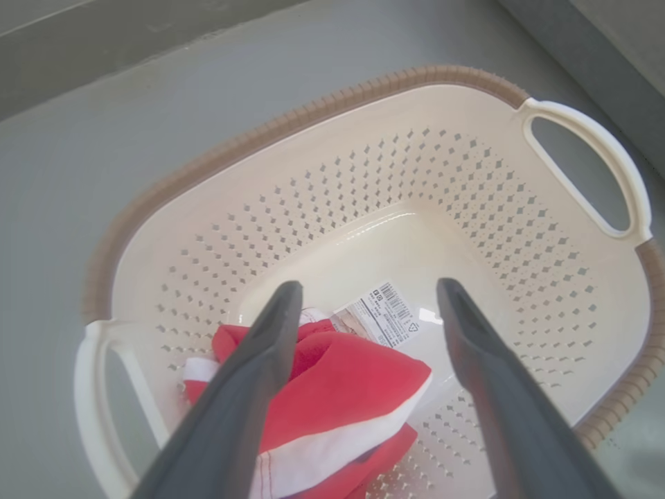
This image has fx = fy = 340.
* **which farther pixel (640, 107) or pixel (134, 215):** pixel (640, 107)
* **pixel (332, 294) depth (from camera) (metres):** 0.323
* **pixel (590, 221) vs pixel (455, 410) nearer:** pixel (590, 221)
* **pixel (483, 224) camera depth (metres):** 0.288
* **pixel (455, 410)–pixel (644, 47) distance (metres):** 0.337
